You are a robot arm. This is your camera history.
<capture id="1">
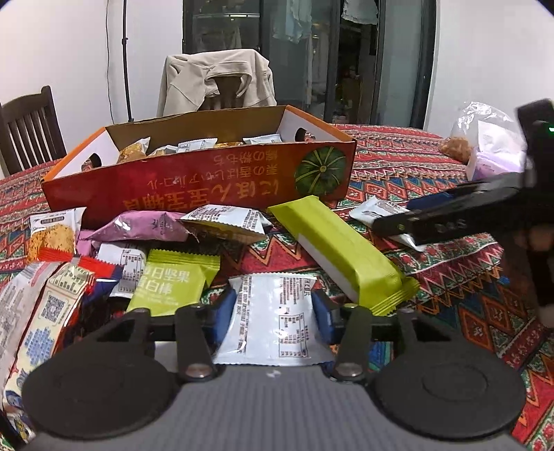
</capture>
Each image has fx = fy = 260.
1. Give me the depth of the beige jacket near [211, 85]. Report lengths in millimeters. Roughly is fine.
995 millimeters
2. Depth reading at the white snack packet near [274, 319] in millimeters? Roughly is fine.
128 millimeters
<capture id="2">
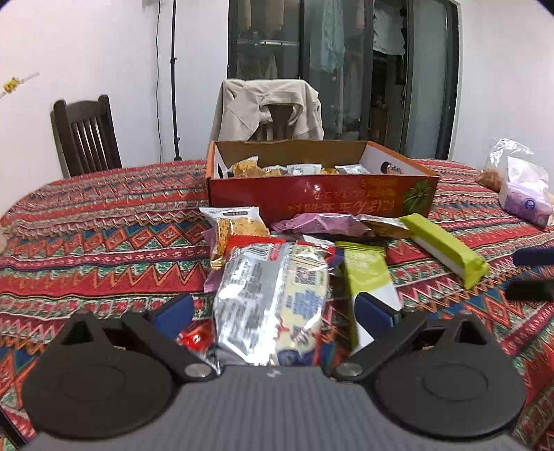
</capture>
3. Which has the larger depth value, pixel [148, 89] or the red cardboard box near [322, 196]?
pixel [148, 89]
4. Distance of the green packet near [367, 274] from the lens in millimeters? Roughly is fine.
208 millimeters
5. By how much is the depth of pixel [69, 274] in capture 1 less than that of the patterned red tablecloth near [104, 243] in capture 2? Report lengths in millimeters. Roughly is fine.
156 millimeters
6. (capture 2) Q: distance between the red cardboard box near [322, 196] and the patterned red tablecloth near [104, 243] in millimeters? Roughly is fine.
273 millimeters
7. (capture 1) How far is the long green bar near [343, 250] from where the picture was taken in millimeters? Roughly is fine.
178 millimeters
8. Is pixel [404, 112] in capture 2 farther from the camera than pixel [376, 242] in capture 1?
yes
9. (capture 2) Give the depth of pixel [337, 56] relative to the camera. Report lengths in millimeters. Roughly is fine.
2029 millimeters
